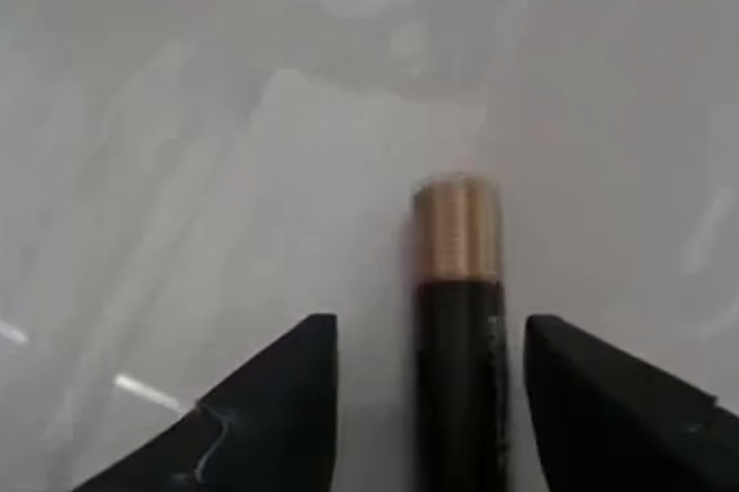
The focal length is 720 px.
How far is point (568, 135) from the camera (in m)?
0.133
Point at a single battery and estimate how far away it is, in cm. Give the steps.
Location: (455, 351)
Opposite edges: (412, 345), (503, 343)
Size in pixels = √((503 − 412)² + (345 − 343)²) = 91 px
Physical size ≈ 1.4 cm
Depth = focal length × physical size / size in pixels = 720 × 1.4 / 91 = 11.1 cm
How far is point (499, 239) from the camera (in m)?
0.121
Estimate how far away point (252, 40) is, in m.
0.135
